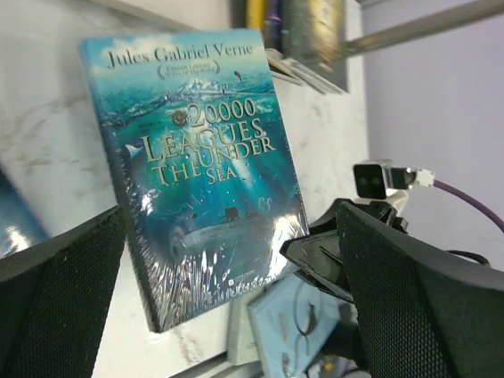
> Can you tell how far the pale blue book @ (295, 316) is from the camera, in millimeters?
It's 523 millimeters away.
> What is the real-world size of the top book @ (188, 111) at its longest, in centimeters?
It comes to about 22.1 centimeters.
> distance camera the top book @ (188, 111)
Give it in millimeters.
279 millimeters from the camera.
